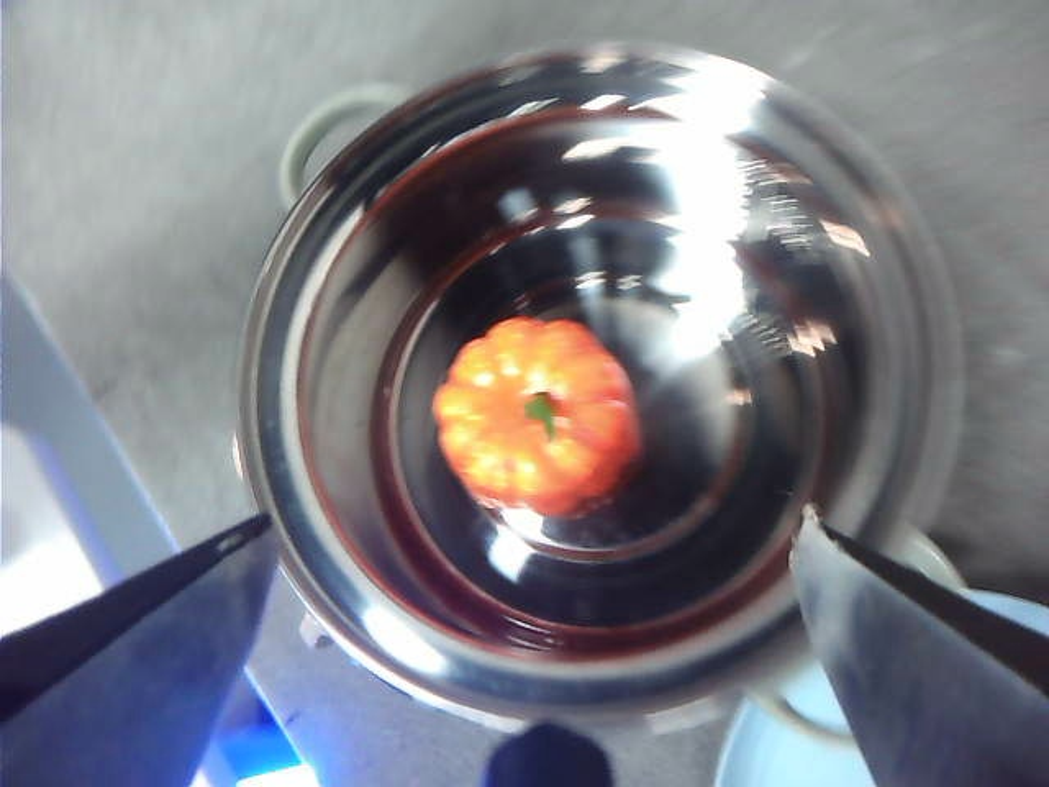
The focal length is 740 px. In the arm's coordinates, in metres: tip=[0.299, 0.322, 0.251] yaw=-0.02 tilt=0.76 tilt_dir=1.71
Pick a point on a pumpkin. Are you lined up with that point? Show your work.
Pumpkin: at (538, 417)
Spot straight below the gripper: (606, 624)
Error right in the picture ≈ -0.018 m
Error up in the picture ≈ 0.067 m
Picture right, in the arm's axes = (cos(yaw), sin(yaw)) = (cos(-0.02), sin(-0.02)) = (1.000, -0.020)
Picture up, in the arm's axes = (-sin(yaw), cos(yaw)) = (0.020, 1.000)
Move = error right · picture right + error up · picture up = -0.018 · (1.000, -0.020) + 0.067 · (0.020, 1.000) = (-0.017, 0.067) m
Target = tip + move = (0.299, 0.322) + (-0.017, 0.067) = (0.282, 0.389) m
Length of the move = √((-0.017)² + 0.067²) = 0.069 m
Lined up (within 0.02 m)? 0.069 ≥ 0.02, so no
